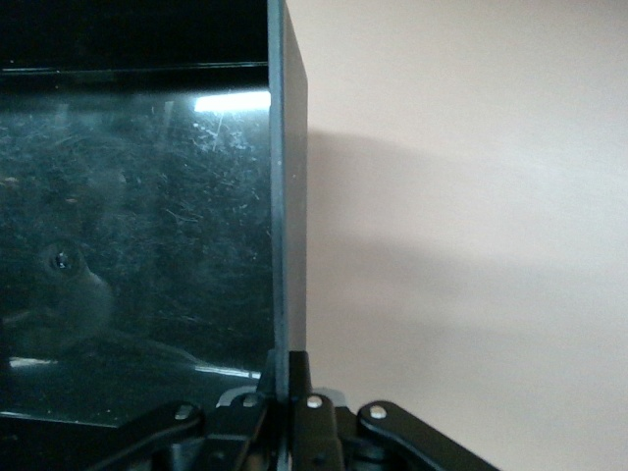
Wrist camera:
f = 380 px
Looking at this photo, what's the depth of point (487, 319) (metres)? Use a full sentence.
In this image, the depth of point (487, 319) is roughly 0.34 metres.

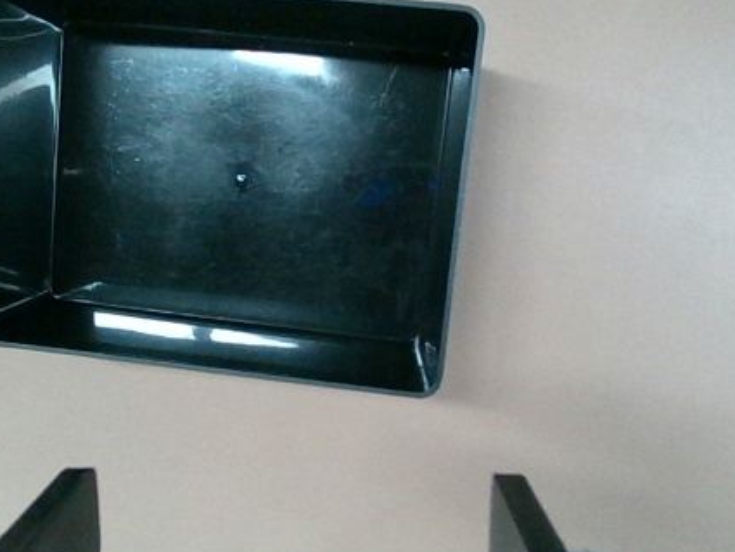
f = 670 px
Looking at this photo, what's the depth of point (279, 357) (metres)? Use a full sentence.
In this image, the depth of point (279, 357) is roughly 0.50 metres.

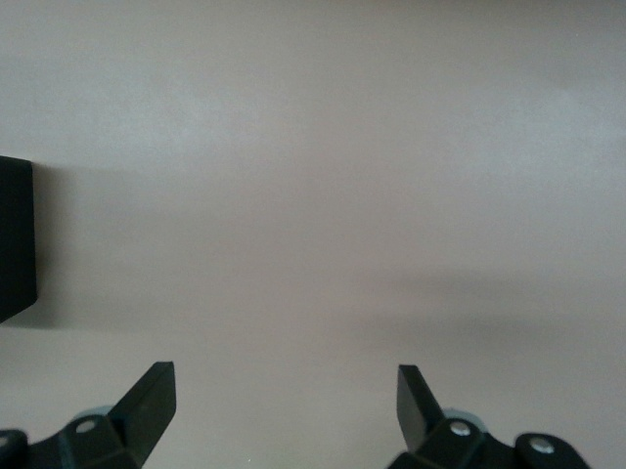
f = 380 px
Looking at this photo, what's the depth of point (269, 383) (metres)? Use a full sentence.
In this image, the depth of point (269, 383) is roughly 0.60 metres.

